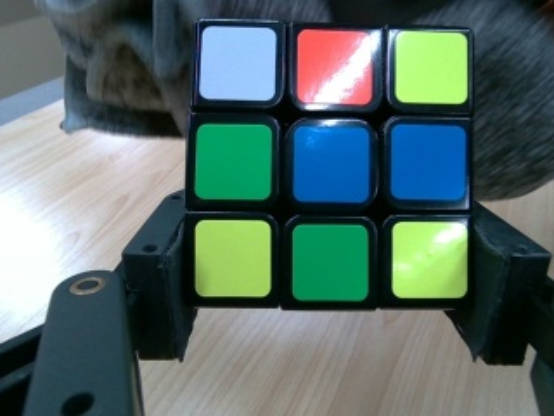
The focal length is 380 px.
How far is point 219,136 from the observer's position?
8.0cm

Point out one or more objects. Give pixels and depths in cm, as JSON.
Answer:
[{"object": "cube", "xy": [331, 162], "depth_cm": 8.1}]

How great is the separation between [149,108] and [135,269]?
3.82 inches

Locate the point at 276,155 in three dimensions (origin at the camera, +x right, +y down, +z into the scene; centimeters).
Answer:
(0.0, -1.1, 8.0)

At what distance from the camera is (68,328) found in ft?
0.194

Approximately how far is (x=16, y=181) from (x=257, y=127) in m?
0.348

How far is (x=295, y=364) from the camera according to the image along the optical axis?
0.187m

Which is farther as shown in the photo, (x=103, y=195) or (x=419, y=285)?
(x=103, y=195)

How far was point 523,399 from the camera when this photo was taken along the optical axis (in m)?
0.168

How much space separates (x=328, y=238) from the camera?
79 millimetres

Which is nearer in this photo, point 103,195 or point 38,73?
point 103,195

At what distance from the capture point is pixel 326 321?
0.675ft

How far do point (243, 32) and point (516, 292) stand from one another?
0.242 feet

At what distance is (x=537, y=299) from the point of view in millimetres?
68

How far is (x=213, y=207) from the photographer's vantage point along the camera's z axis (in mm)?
82

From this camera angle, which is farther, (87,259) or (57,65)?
(57,65)

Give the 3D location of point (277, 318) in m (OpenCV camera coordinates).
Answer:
(0.000, 0.061, 0.210)

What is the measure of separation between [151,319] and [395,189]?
5.6 cm
